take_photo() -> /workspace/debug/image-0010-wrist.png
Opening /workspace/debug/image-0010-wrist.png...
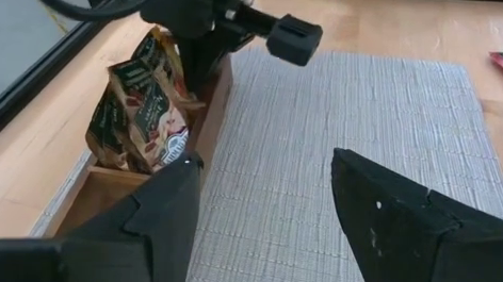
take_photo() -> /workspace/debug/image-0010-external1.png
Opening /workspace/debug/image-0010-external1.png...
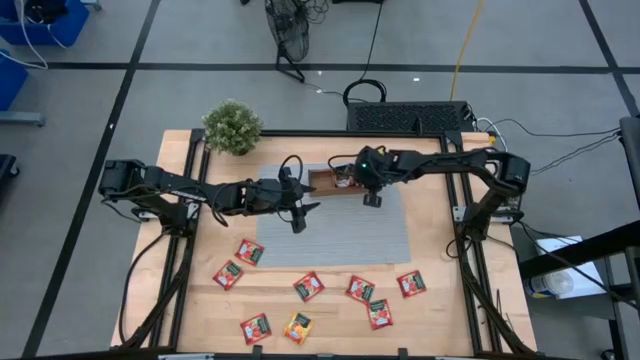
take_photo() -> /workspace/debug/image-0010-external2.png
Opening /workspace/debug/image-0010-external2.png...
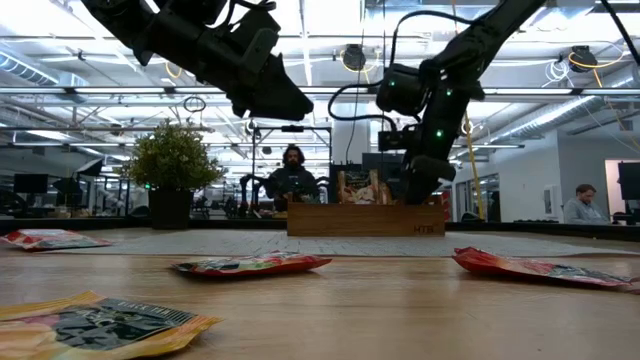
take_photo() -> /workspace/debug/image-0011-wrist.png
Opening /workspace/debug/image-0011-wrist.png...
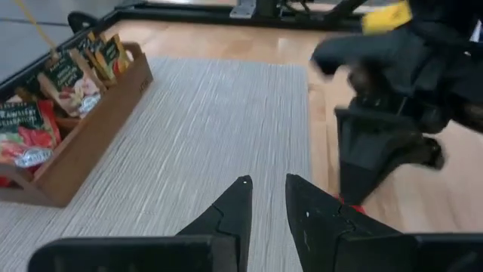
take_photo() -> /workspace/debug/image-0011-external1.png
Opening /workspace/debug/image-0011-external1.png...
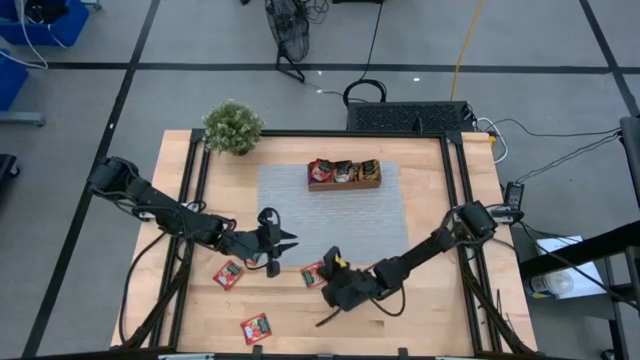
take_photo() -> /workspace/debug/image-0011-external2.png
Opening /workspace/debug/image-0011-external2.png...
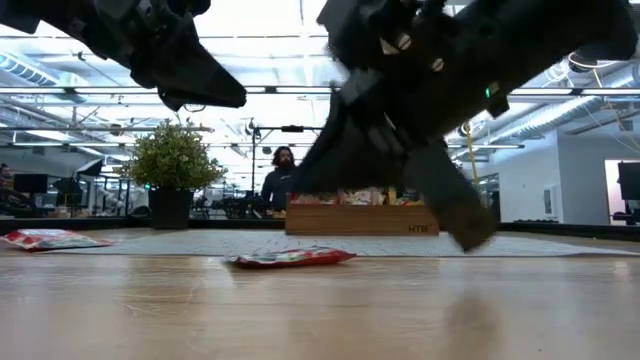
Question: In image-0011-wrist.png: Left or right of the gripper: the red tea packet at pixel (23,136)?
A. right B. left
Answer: B

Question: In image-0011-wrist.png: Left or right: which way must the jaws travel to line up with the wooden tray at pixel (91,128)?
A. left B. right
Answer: A

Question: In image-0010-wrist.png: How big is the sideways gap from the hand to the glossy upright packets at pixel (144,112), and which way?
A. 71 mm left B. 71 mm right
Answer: A

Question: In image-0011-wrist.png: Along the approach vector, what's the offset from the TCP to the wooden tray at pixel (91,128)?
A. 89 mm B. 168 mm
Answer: B

